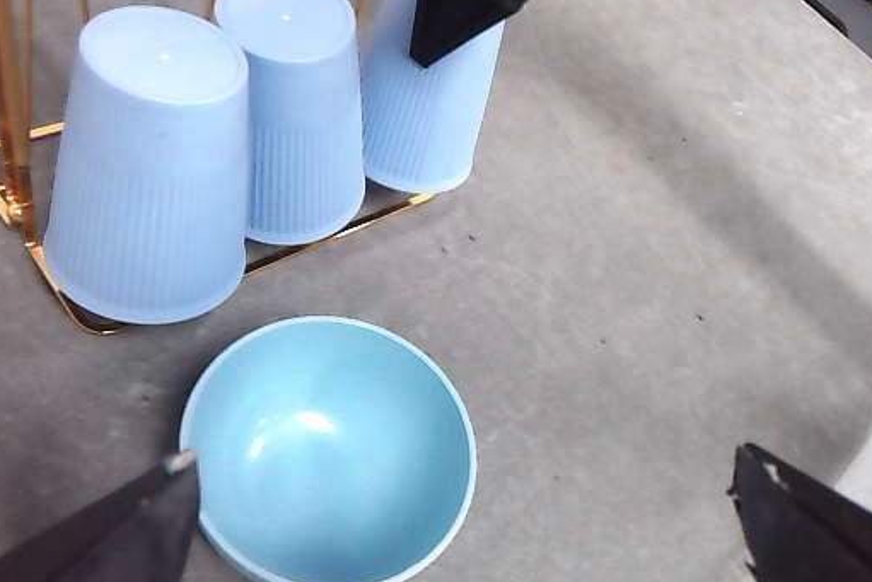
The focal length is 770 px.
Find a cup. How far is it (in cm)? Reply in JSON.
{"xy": [142, 243], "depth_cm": 29.9}
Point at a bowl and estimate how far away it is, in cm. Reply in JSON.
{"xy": [328, 430], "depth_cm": 36.4}
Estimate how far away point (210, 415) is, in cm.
31.5
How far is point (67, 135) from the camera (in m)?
0.285
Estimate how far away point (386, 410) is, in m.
0.363
